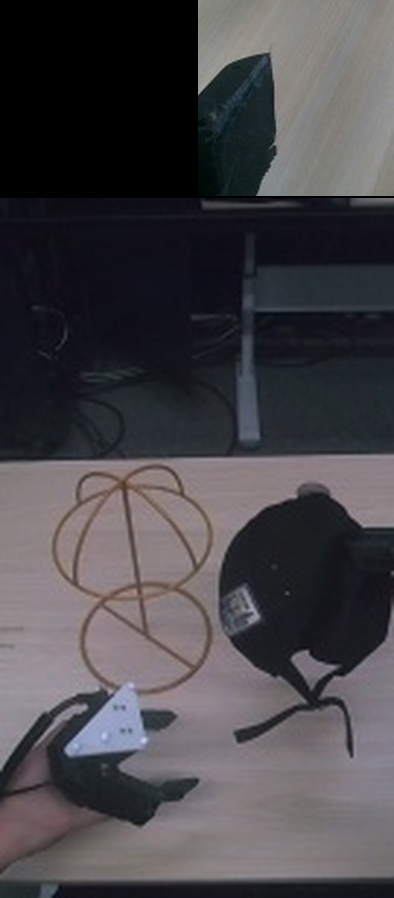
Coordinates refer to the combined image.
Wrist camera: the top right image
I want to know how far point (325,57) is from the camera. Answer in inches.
about 7.3 in
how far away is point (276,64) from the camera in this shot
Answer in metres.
about 0.189 m
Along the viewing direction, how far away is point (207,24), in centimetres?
about 21.0 cm
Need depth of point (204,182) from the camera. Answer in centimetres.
about 7.7 cm
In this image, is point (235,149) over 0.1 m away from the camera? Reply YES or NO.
NO
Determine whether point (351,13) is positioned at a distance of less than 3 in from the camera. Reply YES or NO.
NO
